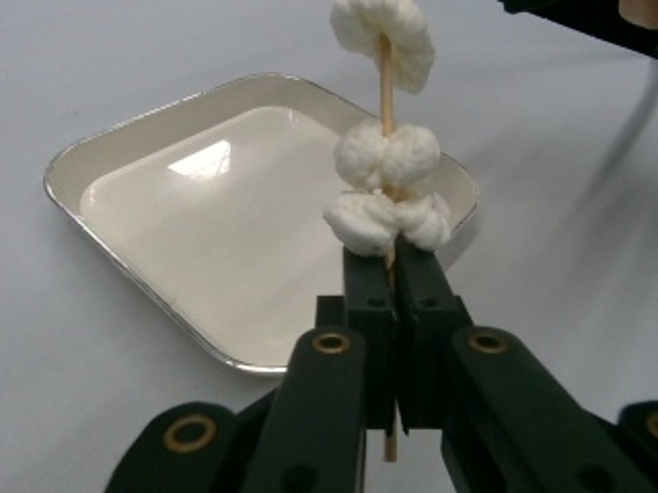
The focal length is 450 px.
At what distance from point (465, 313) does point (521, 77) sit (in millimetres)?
330

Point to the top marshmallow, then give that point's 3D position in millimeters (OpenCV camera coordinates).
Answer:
(381, 27), at (13, -55, 112)

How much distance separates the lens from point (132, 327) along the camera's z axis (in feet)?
0.53

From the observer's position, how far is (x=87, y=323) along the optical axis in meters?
0.16

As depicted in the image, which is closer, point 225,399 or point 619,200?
point 225,399

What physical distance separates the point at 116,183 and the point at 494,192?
192 mm

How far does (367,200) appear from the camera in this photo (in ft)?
0.32

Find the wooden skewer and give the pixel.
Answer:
[385,70]

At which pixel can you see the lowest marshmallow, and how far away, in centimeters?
(385, 220), 9.6 centimeters

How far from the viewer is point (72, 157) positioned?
7.71 inches

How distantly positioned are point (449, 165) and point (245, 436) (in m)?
0.19

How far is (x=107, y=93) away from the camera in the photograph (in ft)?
0.86

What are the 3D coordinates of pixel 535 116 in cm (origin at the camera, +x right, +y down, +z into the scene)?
(14.3, -9.1, 30.5)

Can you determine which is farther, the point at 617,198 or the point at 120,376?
the point at 617,198

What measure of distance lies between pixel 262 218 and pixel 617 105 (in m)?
0.29

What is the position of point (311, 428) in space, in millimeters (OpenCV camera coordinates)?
(-2, 22, 54)

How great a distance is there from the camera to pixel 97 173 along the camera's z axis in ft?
0.68

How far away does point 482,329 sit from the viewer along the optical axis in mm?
72

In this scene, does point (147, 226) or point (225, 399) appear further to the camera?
point (147, 226)

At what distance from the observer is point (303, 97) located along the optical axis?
262 millimetres
